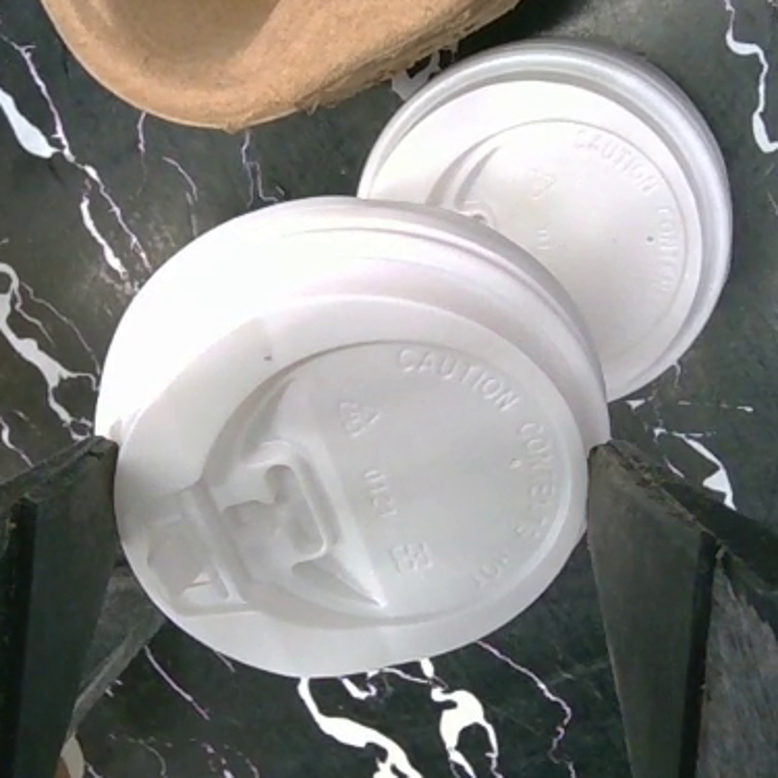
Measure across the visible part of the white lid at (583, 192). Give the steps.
Actual size ≈ 8.0 cm
Opposite edges: (441, 78), (716, 299)
Size in pixels = √((716 − 441)² + (299 − 78)²) = 353 px
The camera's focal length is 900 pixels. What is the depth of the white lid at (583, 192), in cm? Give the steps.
Distance = focal length × actual size ÷ size in pixels = 900 × 8.0 ÷ 353 = 20.4 cm
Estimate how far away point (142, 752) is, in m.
0.37
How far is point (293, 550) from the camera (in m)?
0.15
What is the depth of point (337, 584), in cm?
15.3
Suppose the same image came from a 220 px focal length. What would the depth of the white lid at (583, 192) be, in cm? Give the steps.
Distance = focal length × actual size ÷ size in pixels = 220 × 8.0 ÷ 353 = 5.0 cm
